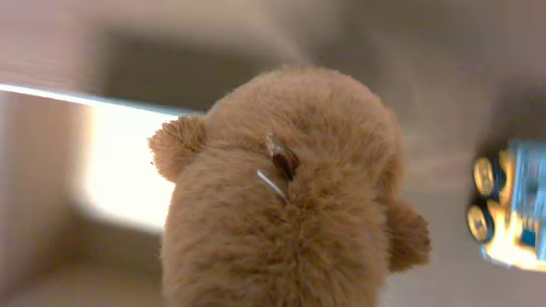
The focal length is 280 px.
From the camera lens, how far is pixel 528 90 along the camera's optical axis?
23.9cm

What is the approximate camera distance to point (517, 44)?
9.28 inches

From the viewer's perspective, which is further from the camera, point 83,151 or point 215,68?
point 83,151

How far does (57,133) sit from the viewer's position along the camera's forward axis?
10.74 inches

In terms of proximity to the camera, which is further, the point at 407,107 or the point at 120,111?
the point at 120,111

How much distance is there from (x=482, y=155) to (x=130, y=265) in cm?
36.8

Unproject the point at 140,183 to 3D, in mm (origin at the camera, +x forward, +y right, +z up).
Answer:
(284, -134, -32)

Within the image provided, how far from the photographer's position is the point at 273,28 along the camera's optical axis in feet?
0.834

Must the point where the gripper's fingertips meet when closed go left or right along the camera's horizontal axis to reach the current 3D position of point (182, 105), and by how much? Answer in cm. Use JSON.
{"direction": "left", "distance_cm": 8.6}

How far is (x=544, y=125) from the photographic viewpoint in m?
0.241

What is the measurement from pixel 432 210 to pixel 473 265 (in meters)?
0.068

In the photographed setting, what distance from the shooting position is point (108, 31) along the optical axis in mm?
269

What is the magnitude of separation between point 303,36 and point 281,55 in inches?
1.02

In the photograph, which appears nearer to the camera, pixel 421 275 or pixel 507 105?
pixel 507 105

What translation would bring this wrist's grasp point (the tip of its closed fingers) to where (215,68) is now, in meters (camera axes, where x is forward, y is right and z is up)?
(0.169, -0.052, 0.115)

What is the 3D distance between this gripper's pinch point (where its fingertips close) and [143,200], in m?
0.233

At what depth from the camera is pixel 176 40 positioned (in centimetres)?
26.4

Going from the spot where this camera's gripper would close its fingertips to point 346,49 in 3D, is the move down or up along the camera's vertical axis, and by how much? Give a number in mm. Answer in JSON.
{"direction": "up", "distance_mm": 129}

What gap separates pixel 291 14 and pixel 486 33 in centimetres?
17.0

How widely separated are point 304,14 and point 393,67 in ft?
0.310

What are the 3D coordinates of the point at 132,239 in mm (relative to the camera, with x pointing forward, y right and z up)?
(293, -147, -93)

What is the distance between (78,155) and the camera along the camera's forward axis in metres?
0.287

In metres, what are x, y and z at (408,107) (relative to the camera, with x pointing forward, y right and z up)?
(0.251, 0.126, 0.041)

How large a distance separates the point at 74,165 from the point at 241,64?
206 millimetres

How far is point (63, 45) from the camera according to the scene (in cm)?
27.6
